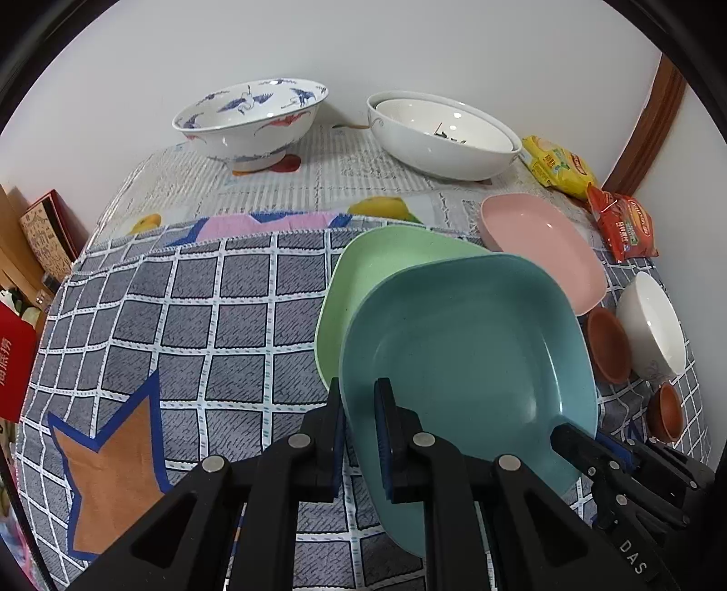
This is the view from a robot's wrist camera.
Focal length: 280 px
Depth to the checked cloth located at x=181, y=317, please. In centimeters, please. Answer in a sentence. The range from the camera to the checked cloth located at x=181, y=317 is 17.3cm.
Work out whether the surface at x=370, y=507 or the surface at x=548, y=177 is the more distant one. Answer in a sentence. Of the surface at x=370, y=507 and the surface at x=548, y=177, the one farther from the camera is the surface at x=548, y=177.
The pink plate located at x=540, y=245 and the teal plate located at x=468, y=353: which of them is farther from the lens? Answer in a sentence. Between the pink plate located at x=540, y=245 and the teal plate located at x=468, y=353, the more distant from the lens is the pink plate.
